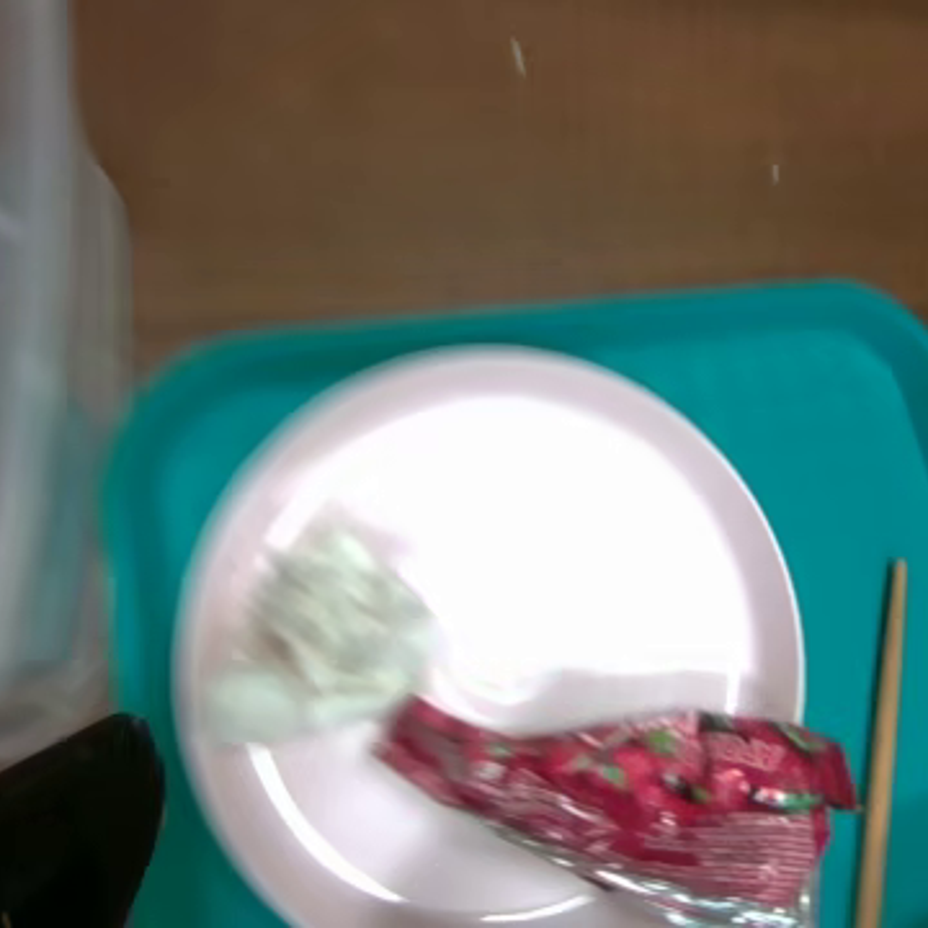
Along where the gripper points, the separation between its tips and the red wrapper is 0.097 m.
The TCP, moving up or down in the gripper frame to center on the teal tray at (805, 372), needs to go 0.038 m down.
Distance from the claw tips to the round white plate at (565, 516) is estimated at 0.186 m.
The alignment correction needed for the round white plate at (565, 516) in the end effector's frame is 0.001 m right and 0.067 m down.
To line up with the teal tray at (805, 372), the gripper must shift right.
